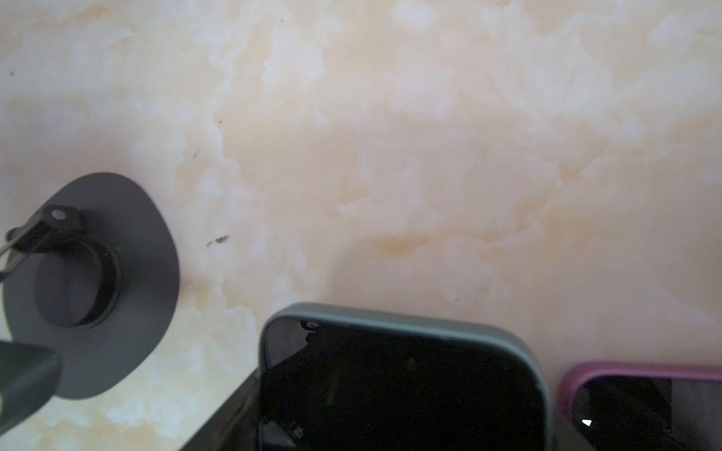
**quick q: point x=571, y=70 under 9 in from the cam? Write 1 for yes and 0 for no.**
1

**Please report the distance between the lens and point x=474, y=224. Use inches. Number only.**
4.0

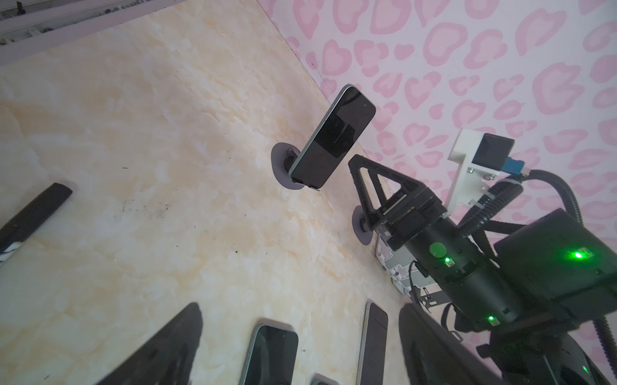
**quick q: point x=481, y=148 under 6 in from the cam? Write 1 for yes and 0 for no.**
0

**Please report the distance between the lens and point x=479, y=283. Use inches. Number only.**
8.2

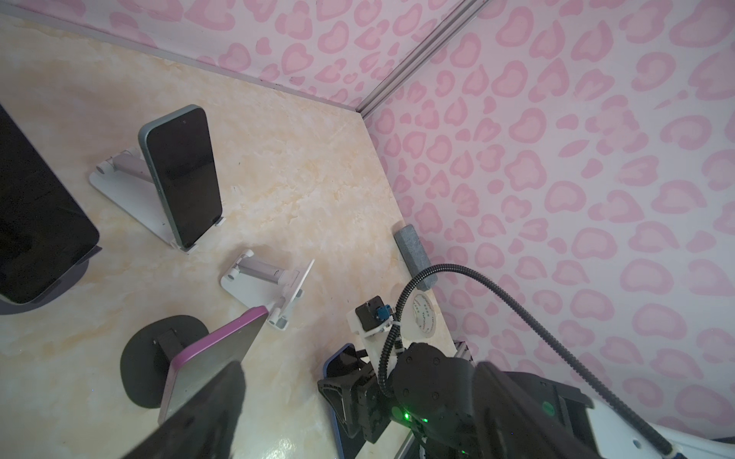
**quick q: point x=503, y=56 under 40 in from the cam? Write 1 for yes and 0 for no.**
1

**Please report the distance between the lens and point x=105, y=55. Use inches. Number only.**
13.5

